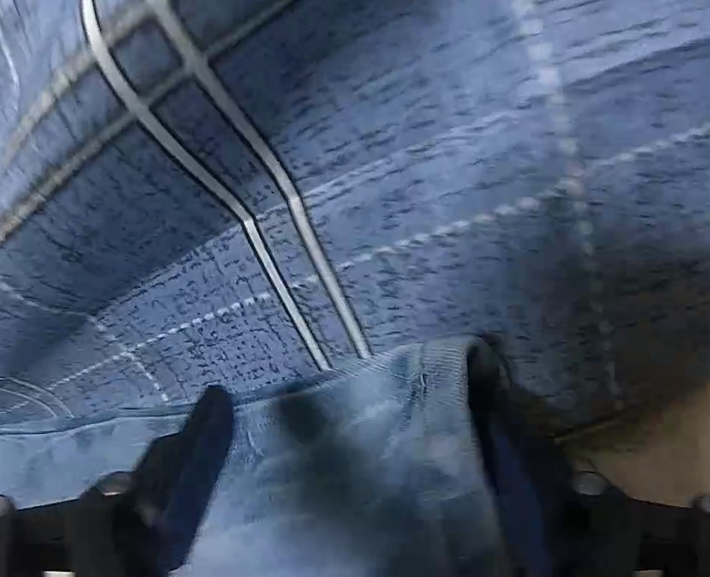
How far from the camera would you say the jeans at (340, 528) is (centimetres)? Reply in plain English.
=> The camera depth at the jeans at (340, 528) is 11 centimetres.
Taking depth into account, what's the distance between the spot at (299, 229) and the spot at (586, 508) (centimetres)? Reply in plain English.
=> The vector from the spot at (299, 229) to the spot at (586, 508) has a length of 8 centimetres.
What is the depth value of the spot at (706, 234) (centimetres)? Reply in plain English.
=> In camera coordinates, the spot at (706, 234) has a depth of 8 centimetres.
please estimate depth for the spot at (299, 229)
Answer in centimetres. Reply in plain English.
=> The distance between the camera and the spot at (299, 229) comes out to 10 centimetres.
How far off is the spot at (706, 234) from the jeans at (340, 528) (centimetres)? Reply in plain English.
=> The straight-line distance between the jeans at (340, 528) and the spot at (706, 234) is 12 centimetres.
